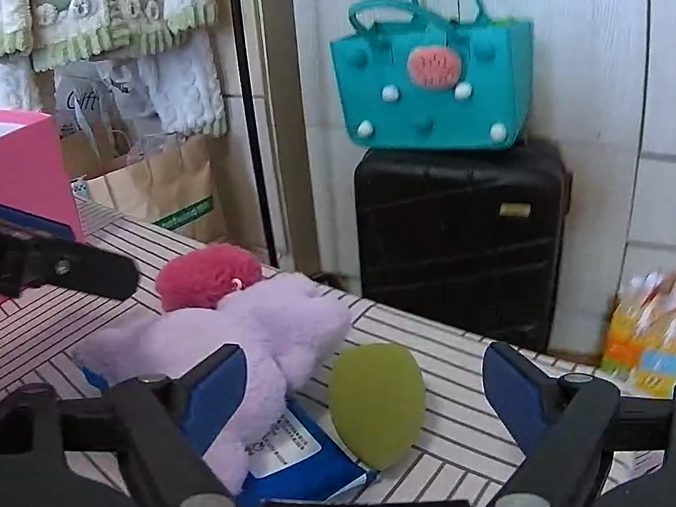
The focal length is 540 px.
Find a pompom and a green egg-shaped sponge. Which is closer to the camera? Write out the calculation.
Pompom: at (202, 275), depth ~ 26.9 cm
Green egg-shaped sponge: at (377, 395), depth ~ 19.2 cm
Depths: 19.2 < 26.9
Closer: green egg-shaped sponge
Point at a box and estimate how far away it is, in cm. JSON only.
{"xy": [4, 156], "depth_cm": 29.7}
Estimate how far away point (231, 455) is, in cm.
17.0
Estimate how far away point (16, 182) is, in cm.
30.9
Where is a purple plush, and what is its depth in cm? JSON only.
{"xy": [286, 327], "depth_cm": 21.6}
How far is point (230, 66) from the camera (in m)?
1.29
